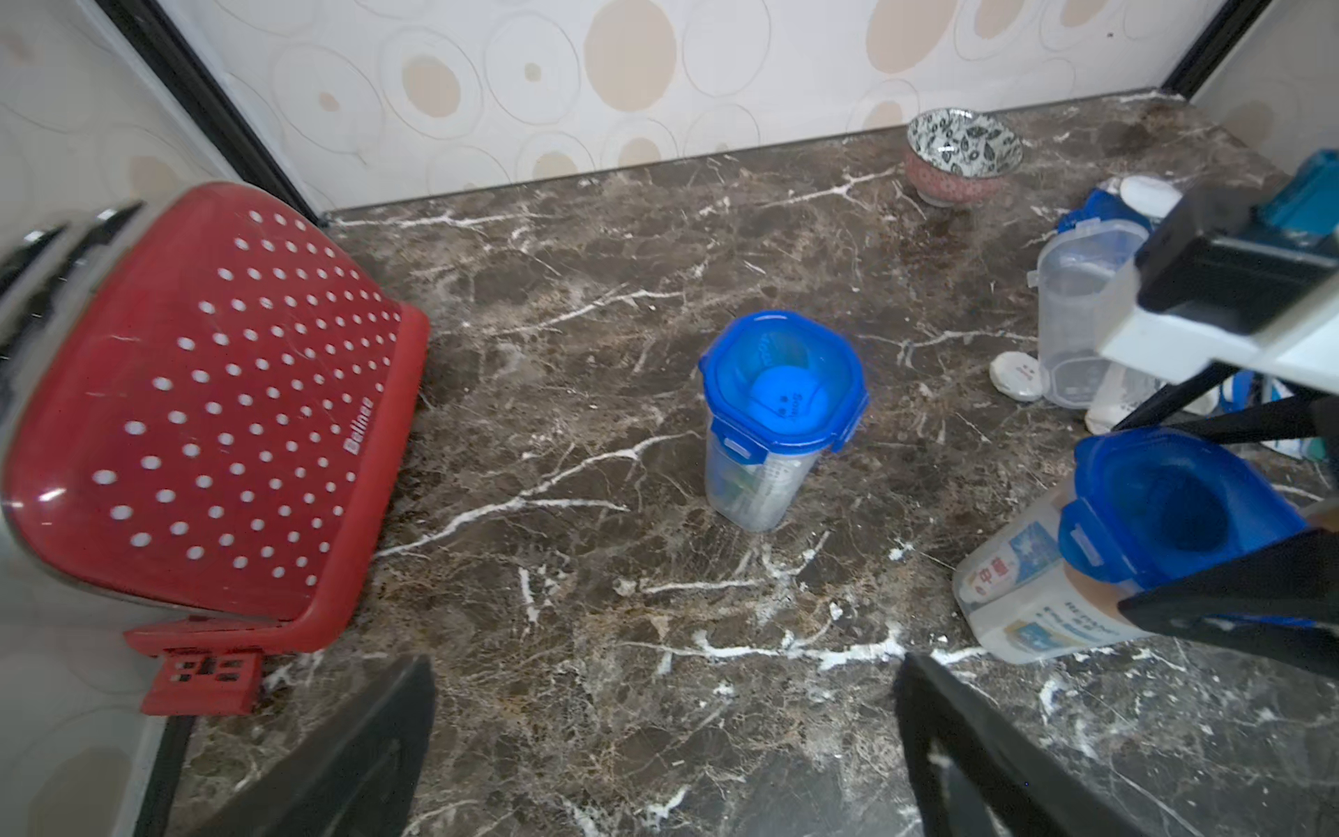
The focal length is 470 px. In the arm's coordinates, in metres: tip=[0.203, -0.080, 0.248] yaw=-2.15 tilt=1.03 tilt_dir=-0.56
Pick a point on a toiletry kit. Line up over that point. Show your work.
Toiletry kit: at (1014, 579)
Where the gripper would land: (675, 715)
Error right in the picture ≈ 0.197 m
Error up in the picture ≈ 0.060 m
Picture right, in the arm's axes = (cos(yaw), sin(yaw)) = (cos(-2.15), sin(-2.15)) = (-0.547, -0.837)
Picture up, in the arm's axes = (-sin(yaw), cos(yaw)) = (0.837, -0.547)
Move = error right × picture right + error up × picture up = 0.197 × (-0.547, -0.837) + 0.060 × (0.837, -0.547) = (-0.058, -0.198) m
Target = tip + move = (0.203, -0.080) + (-0.058, -0.198) = (0.145, -0.278) m
Distance to move = √((-0.058)² + (-0.198)²) = 0.206 m
Lined up before moving (within 0.02 m)? 0.206 ≥ 0.02, so no
